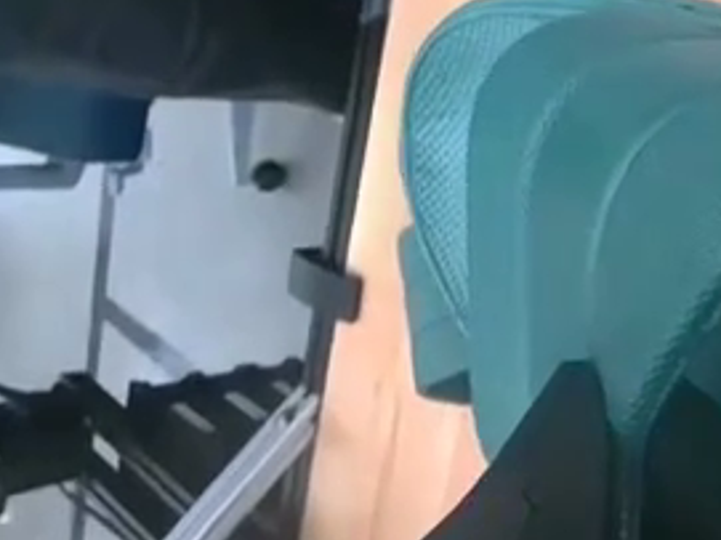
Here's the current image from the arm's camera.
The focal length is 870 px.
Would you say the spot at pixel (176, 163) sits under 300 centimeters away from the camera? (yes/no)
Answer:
yes
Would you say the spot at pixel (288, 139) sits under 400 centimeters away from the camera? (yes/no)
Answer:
yes
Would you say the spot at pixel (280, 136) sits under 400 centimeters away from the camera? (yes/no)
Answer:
yes
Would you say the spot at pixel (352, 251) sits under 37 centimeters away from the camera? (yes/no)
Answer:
no
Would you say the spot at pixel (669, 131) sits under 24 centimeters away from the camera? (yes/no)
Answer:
yes
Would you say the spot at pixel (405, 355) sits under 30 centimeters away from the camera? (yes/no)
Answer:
no
